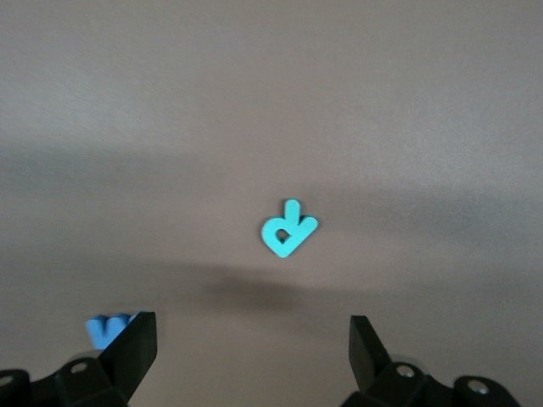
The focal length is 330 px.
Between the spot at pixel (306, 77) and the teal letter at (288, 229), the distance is 9.8cm.
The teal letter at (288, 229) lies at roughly 21.5cm from the camera.
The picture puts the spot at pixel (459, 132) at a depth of 21.6cm.
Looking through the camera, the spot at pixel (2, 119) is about 20.7cm away.
